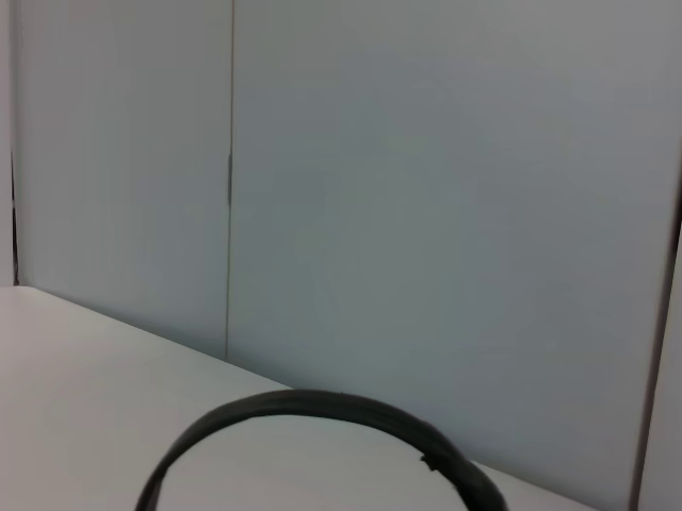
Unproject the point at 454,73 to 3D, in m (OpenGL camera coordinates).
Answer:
(0.076, 0.130, -0.460)

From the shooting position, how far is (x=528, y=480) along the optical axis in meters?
0.466

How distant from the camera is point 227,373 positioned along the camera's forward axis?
0.607m

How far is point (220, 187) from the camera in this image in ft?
2.053

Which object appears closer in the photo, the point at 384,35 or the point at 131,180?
the point at 384,35

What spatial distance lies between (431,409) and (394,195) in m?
0.171

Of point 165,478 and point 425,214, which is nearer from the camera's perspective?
point 165,478

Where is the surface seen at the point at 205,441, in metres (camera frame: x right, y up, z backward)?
(-0.104, -0.135, -0.473)

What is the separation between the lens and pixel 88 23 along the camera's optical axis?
712 millimetres

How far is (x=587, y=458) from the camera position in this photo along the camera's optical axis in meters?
0.438

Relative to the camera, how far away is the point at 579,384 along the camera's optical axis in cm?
43.5

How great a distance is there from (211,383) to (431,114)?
0.995 feet

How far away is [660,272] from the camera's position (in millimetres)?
395

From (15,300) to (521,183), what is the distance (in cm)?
64.0

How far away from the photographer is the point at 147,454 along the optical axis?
0.449m

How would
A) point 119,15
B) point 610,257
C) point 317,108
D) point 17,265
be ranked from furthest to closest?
point 17,265, point 119,15, point 317,108, point 610,257

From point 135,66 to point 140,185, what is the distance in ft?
0.405
